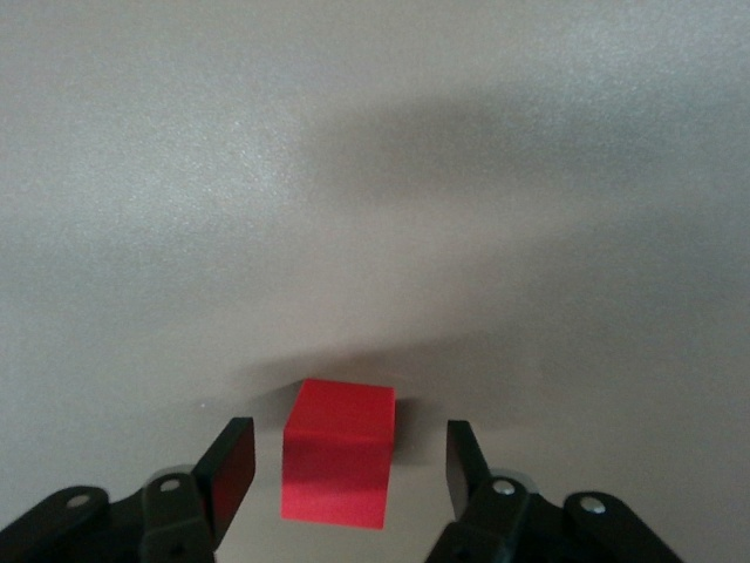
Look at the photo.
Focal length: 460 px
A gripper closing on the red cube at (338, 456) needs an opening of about 3.5 cm.
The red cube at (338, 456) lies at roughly 14.6 cm from the camera.
